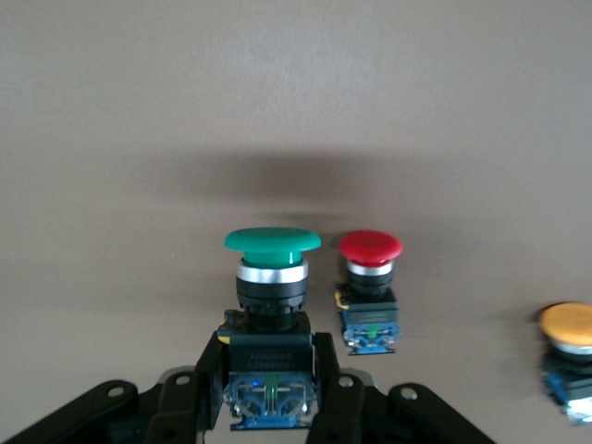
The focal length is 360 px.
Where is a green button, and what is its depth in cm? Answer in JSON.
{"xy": [270, 247], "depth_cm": 13.5}
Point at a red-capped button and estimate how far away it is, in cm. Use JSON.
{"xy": [366, 247], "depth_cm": 22.2}
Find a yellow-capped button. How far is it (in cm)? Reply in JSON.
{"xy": [566, 323], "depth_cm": 23.7}
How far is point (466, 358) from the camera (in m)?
0.268
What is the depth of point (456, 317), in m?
0.259
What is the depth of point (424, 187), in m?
0.233
